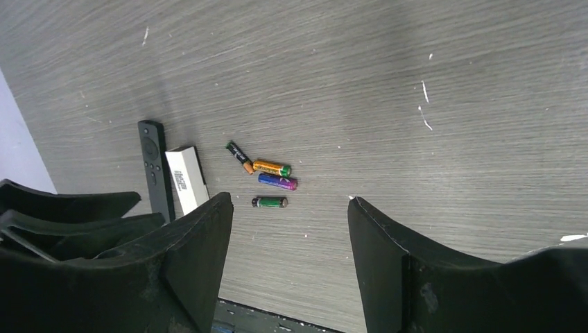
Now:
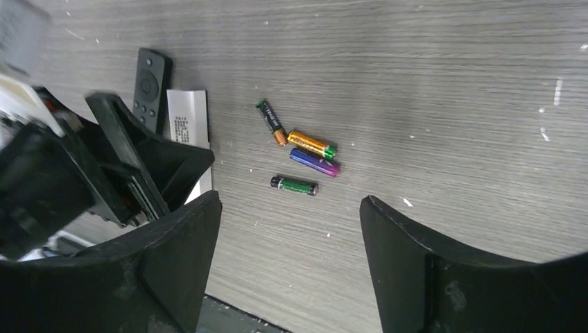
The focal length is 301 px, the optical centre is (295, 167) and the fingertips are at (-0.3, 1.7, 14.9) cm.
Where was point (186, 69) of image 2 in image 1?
[173, 129]
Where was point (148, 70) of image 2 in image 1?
[147, 137]
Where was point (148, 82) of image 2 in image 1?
[149, 145]
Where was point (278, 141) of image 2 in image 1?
[247, 170]
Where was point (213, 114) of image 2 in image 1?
[201, 159]
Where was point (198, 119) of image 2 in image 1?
[190, 166]
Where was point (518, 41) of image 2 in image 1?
[385, 61]
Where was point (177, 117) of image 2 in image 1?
[175, 171]
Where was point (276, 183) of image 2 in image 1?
[255, 203]
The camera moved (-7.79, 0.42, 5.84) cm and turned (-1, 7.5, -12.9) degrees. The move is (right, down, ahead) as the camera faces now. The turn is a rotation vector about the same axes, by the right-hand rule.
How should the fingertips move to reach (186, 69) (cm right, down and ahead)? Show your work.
Match in image 1: (173, 129)
Lens distortion: small
Without the rotation = (173, 129) rotated by (1, -7.5, 12.9) degrees = (137, 88)
Disparity in x = 137 - 186 = -49 px
Pixels from centre = 137 - 295 = -158 px
Depth = (focal length × move right - pixels from centre × move ahead) / disparity = (301 × (-7.79) - (-158) × 5.84) / (-49) = (-2344.79 - (-922.72)) / (-49) = -1422.07 / (-49) = 29.0 cm
Right of the camera ≈ -10.7 cm
Down from the camera ≈ -9.6 cm
From the fingertips = (right, down, depth) - fingertips = (-10.7, -9.6, 29.0) - (-0.3, 1.7, 14.9) = (-10.4, -11.3, 14.1) cm
Would the fingertips close on that exact spot? no
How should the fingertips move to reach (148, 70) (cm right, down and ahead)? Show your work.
Match in image 1: (147, 137)
Lens distortion: small
Without the rotation = (147, 137) rotated by (1, -7.5, 12.9) degrees = (106, 90)
Disparity in x = 106 - 148 = -42 px
Pixels from centre = 106 - 295 = -189 px
Depth = (focal length × move right - pixels from centre × move ahead) / disparity = (301 × (-7.79) - (-189) × 5.84) / (-42) = (-2344.79 - (-1103.76)) / (-42) = -1241.03 / (-42) = 29.5 cm
Right of the camera ≈ -14.6 cm
Down from the camera ≈ -9.6 cm
From the fingertips = (right, down, depth) - fingertips = (-14.6, -9.6, 29.5) - (-0.3, 1.7, 14.9) = (-14.3, -11.3, 14.6) cm
Would the fingertips close on that exact spot? no
